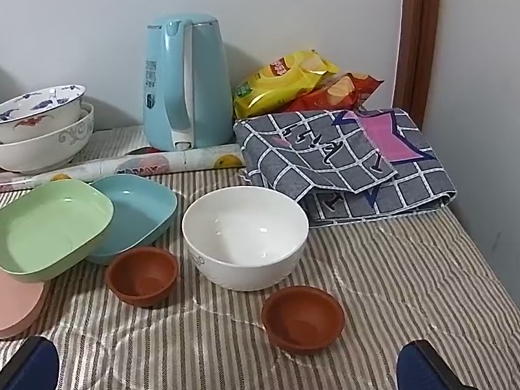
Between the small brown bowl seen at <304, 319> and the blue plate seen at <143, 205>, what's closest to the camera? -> small brown bowl
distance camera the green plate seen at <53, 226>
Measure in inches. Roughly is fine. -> 17
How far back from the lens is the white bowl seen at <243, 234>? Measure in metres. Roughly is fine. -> 0.43
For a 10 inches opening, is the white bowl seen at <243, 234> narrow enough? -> yes
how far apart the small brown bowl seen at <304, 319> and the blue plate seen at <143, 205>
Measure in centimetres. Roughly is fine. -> 25
